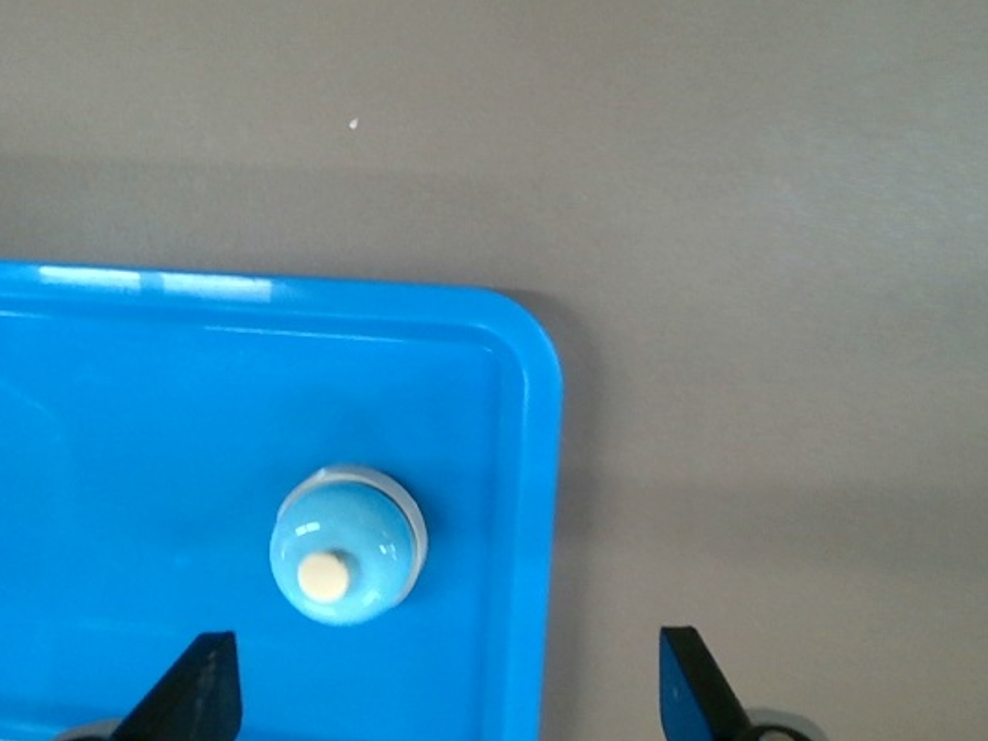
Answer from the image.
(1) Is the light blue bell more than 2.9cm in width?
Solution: yes
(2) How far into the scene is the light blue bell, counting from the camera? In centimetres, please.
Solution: 27.5
